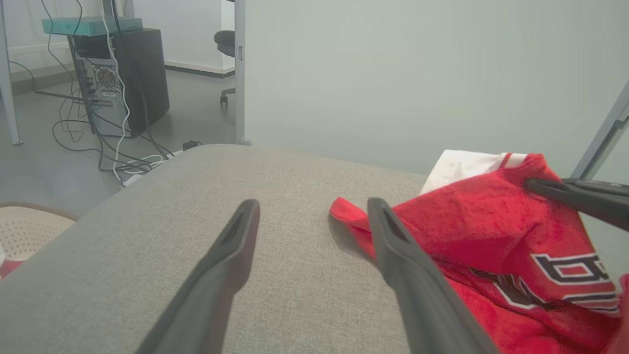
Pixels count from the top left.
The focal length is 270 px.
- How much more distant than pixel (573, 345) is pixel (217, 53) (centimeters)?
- 255.2 centimetres.
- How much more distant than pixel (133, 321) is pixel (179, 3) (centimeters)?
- 242.5 centimetres.
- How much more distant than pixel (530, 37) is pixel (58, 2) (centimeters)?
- 147.2 centimetres.
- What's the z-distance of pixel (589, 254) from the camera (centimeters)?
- 19.9 centimetres.
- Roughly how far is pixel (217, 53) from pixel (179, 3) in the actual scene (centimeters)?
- 55.3 centimetres.
